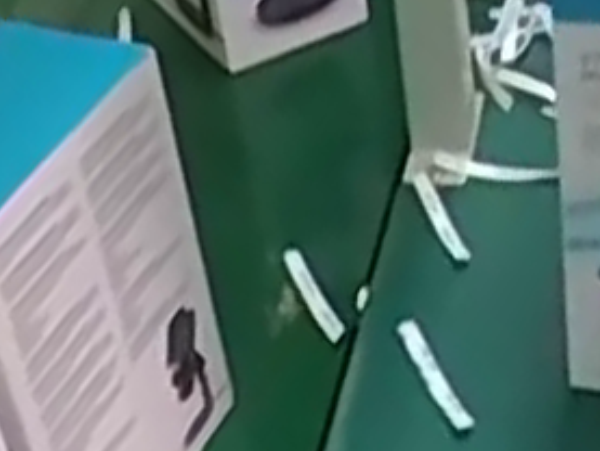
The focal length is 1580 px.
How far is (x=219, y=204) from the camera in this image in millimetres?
1173

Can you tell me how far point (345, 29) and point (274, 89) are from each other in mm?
68

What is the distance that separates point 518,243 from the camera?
3.057ft

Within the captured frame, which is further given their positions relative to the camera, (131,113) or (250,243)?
(250,243)

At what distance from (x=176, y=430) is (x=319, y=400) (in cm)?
11.5

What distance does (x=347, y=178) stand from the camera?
118.4 centimetres

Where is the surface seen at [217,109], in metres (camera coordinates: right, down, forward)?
(-0.059, -0.084, 1.153)

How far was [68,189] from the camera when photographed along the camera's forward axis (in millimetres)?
695

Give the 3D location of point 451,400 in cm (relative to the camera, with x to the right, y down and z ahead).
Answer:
(8.1, 9.3, 84.5)

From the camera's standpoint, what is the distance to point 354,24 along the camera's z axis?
1144mm

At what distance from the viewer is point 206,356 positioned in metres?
0.84

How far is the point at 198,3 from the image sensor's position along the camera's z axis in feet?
3.67

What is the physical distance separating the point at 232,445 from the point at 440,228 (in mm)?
182

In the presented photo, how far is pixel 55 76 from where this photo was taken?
28.58 inches

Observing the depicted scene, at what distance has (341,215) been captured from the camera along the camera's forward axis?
1183 mm

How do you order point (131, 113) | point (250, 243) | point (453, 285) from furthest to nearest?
point (250, 243) → point (453, 285) → point (131, 113)

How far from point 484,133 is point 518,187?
6.7cm

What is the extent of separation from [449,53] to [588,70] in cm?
26.3

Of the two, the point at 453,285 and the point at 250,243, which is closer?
the point at 453,285

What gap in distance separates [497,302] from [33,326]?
0.31 m

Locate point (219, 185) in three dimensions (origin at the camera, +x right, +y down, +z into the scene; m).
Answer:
(-0.058, -0.030, 1.169)

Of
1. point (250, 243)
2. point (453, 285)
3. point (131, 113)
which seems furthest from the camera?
point (250, 243)
